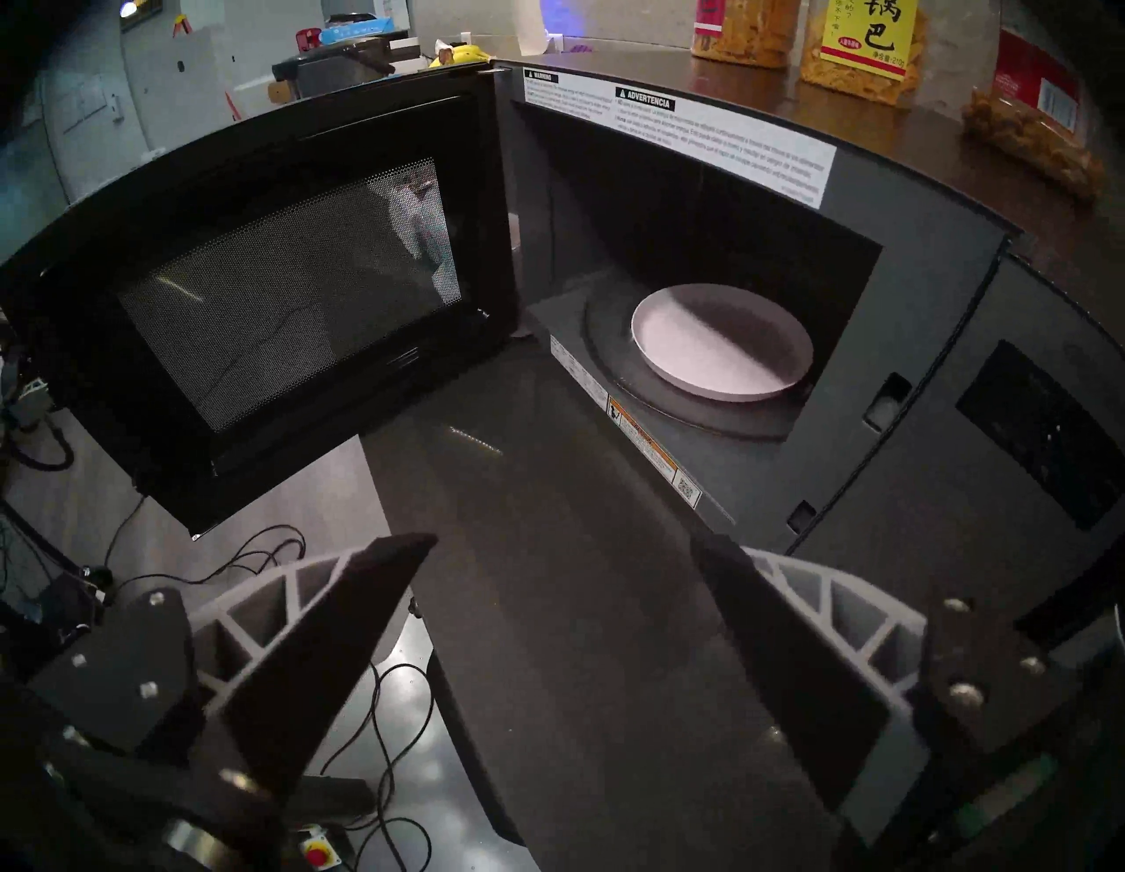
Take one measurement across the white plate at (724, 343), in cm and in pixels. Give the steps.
Actual size ≈ 18.2 cm
Opposite edges: (631, 321), (811, 363)
Size in pixels = √((811 - 631)² + (363 - 321)²) = 185 px
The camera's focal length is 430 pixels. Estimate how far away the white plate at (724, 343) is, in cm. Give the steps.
Depth = focal length × actual size / size in pixels = 430 × 18.2 / 185 = 42.3 cm
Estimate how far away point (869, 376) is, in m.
0.18
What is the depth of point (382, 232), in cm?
36.5
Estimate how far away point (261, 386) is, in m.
0.36
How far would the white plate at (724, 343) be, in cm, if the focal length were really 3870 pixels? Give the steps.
Depth = focal length × actual size / size in pixels = 3870 × 18.2 / 185 = 380.7 cm
